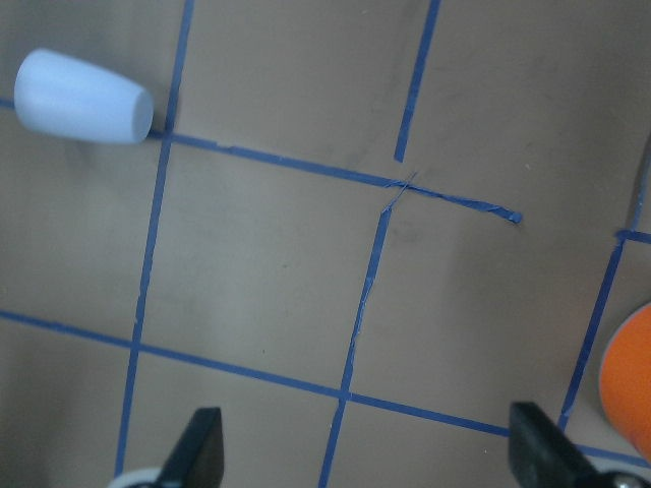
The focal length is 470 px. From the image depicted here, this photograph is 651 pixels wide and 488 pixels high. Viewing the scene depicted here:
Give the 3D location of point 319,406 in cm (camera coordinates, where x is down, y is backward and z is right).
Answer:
(18.1, -53.4, -0.8)

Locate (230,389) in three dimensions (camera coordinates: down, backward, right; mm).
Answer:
(165, -540, -110)

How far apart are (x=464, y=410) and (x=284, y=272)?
9.82 inches

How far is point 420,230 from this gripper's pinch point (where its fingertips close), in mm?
354

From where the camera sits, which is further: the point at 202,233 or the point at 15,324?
the point at 15,324

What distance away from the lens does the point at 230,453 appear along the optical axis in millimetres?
552

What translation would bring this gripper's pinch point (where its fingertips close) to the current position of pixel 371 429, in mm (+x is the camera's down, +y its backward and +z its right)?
(150, -372, 38)

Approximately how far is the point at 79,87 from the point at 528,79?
0.433m

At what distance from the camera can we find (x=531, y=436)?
12.9 centimetres

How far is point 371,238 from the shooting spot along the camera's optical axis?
502mm

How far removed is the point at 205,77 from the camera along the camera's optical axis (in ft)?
1.617

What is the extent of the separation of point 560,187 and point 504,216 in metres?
0.062

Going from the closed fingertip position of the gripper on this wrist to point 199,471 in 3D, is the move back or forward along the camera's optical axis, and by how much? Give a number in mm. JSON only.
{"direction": "back", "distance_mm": 40}

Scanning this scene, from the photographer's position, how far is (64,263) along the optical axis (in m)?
0.535

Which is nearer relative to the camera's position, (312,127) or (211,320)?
(312,127)

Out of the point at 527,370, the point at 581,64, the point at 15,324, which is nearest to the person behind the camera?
the point at 581,64

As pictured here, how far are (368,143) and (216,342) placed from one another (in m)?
0.276

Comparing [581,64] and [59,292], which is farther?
[59,292]

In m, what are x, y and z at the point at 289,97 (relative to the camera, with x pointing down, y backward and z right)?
(-0.154, -0.488, -0.039)

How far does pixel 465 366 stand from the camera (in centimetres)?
51.3

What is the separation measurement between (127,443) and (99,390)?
0.238 ft

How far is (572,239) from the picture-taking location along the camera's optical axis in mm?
484

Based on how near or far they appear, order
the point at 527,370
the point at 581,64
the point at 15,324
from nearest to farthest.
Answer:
the point at 581,64
the point at 527,370
the point at 15,324

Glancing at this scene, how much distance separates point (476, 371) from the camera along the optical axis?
0.513 m

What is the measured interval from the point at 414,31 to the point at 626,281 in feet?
1.098

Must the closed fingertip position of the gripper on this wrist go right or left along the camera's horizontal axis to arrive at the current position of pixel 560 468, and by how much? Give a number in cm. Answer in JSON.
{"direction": "right", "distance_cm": 4.4}

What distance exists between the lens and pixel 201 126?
50.0 centimetres
